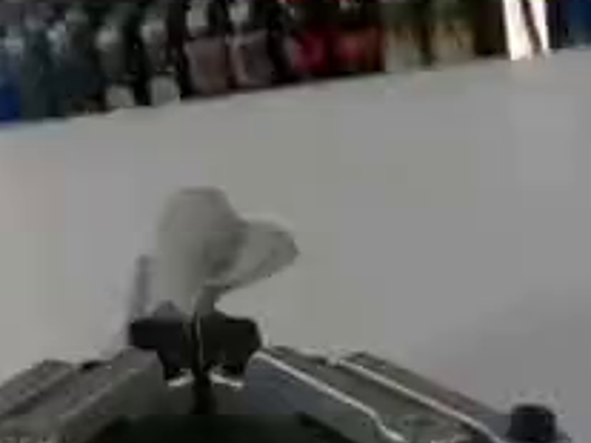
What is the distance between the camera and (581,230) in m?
0.43

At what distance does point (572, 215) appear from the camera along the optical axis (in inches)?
17.23

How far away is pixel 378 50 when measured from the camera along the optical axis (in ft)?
4.46

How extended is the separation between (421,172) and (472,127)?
1.97 inches

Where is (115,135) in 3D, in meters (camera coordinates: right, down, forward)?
(-0.117, -0.056, 0.603)

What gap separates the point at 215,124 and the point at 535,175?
20.5 cm

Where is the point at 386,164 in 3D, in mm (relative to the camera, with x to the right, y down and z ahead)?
(46, -31, 507)

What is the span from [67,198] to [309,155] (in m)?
0.14

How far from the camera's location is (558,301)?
39.4 centimetres

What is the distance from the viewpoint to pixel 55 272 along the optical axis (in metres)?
0.48

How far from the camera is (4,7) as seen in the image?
5.407ft

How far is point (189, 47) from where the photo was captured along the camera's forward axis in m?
1.38

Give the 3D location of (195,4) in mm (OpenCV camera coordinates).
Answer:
(-157, -338, 1448)

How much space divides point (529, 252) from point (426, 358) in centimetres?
7.5

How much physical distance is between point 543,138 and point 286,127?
0.15 m

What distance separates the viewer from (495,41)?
4.219ft

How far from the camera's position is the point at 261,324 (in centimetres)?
41.6

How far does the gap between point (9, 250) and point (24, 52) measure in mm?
999
